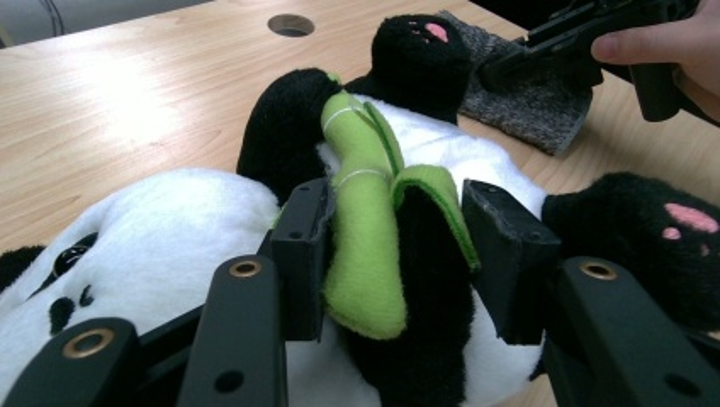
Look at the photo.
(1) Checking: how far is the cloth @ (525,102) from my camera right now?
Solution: In camera coordinates, the cloth @ (525,102) has a depth of 31.3 centimeters.
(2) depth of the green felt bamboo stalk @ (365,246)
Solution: Relative to the camera, the green felt bamboo stalk @ (365,246) sits at a depth of 8.5 centimeters.
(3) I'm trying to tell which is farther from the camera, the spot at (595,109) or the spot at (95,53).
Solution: Looking at the spot at (595,109) and the spot at (95,53), the one further back is the spot at (595,109).
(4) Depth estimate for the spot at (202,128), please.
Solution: The spot at (202,128) is at a depth of 27.5 centimeters.
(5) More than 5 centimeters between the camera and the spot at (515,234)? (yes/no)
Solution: yes
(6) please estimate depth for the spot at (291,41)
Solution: From where the picture was taken, the spot at (291,41) is about 36.8 centimeters away.
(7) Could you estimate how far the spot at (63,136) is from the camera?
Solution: From the viewpoint of this photo, the spot at (63,136) is 25.2 centimeters away.
